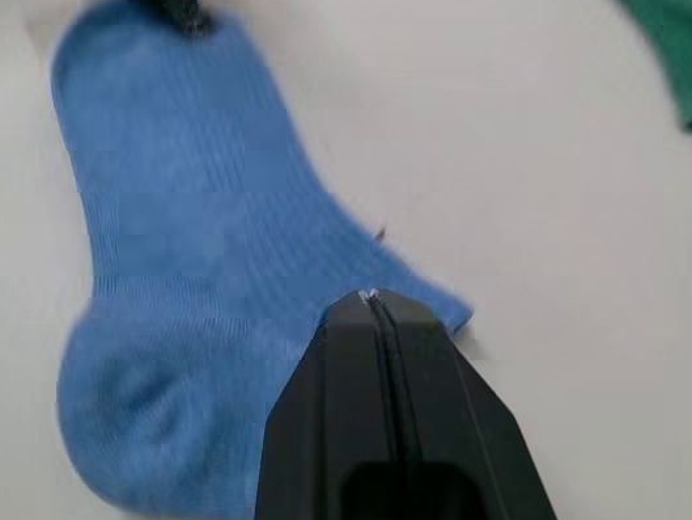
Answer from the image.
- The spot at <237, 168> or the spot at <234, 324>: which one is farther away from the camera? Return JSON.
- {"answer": "spot at <237, 168>"}
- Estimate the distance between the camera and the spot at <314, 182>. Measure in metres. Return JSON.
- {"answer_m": 0.173}
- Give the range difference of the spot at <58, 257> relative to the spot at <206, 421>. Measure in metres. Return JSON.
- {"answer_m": 0.051}
